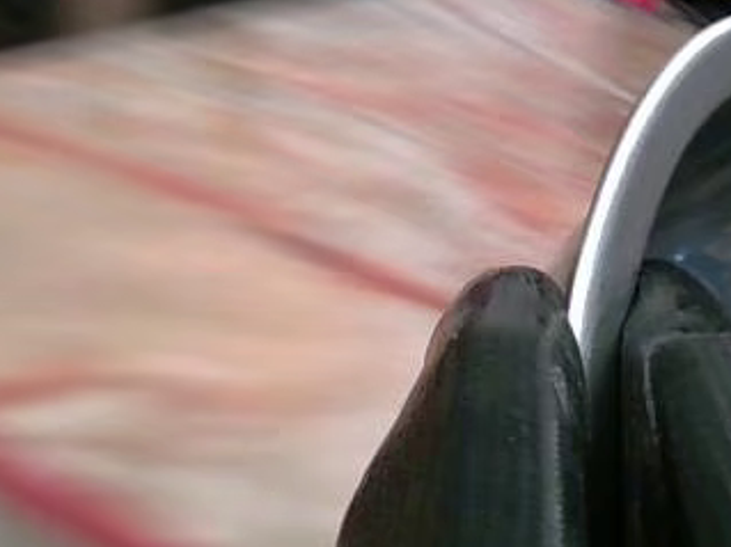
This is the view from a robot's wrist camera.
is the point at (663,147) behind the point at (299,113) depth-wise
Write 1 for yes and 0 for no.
0
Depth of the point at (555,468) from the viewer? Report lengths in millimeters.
61 millimetres.
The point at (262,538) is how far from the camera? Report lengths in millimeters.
223 millimetres.
